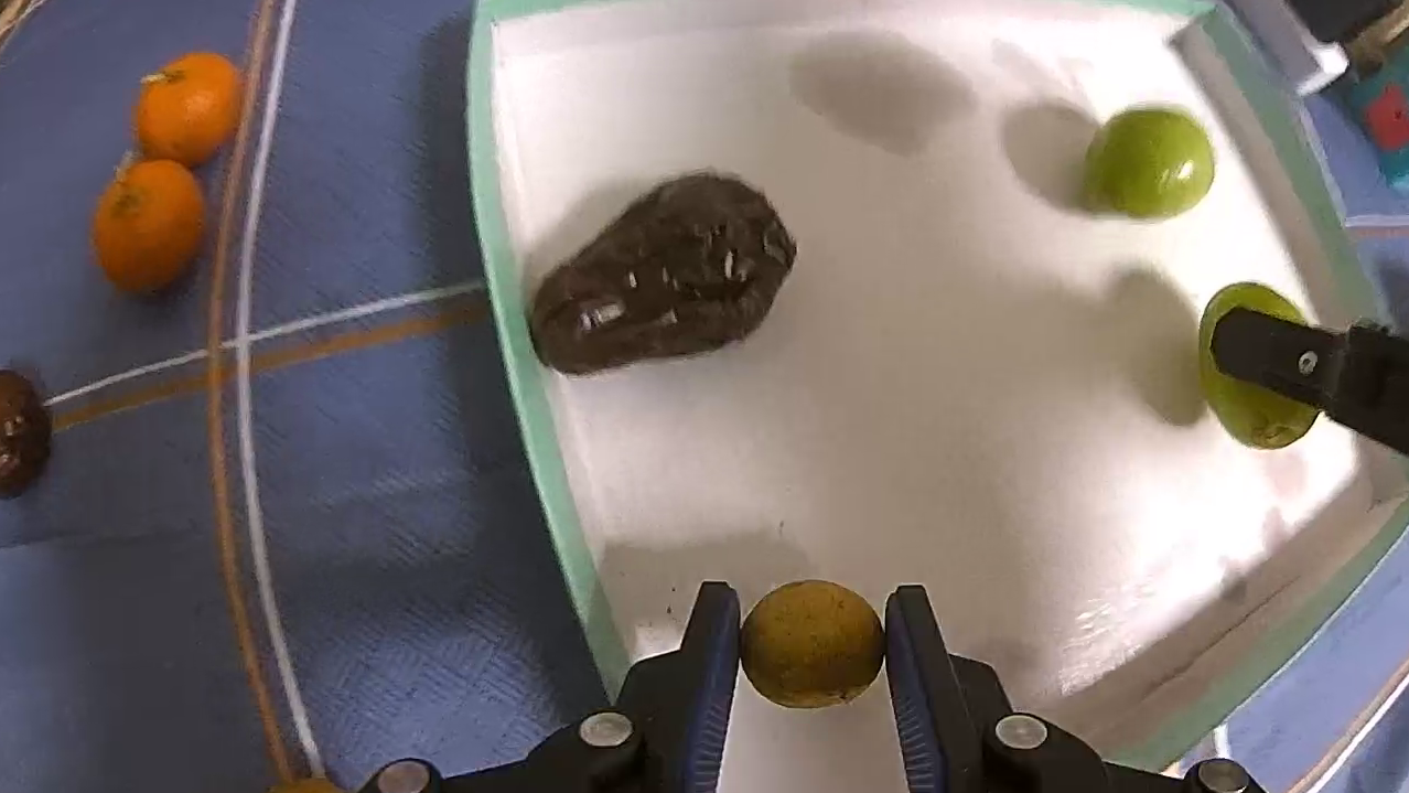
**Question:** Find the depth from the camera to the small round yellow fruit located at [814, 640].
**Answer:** about 0.110m

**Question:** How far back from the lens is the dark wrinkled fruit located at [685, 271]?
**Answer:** about 0.125m

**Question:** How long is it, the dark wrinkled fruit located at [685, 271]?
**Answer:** about 0.052m

